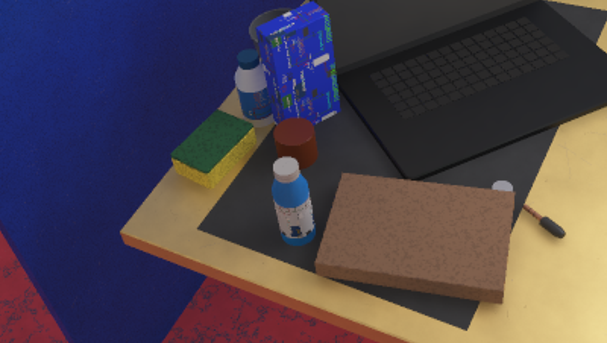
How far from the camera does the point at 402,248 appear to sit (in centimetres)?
95.4

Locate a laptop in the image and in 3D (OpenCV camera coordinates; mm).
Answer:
[449, 23], at (223, -226, 1234)

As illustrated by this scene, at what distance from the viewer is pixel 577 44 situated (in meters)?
1.19

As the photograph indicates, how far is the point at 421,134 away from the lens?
1099 millimetres

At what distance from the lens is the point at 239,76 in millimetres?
1111

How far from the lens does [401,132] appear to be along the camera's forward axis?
1.10 metres

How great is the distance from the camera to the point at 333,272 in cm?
95.9

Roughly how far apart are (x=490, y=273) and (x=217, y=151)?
395 millimetres

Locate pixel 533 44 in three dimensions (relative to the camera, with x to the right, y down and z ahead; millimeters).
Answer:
(337, -187, 1195)

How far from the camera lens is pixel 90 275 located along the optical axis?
146.2 cm

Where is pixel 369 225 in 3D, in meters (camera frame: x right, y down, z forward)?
(0.080, 0.065, 0.983)

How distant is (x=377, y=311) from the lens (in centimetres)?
93.0

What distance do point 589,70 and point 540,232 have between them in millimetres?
295

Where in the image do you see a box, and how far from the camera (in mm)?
[299,64], 1066 mm

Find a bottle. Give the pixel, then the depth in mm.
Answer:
(252,88), 1110 mm

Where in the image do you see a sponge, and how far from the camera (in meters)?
(214,149), 1.090 meters
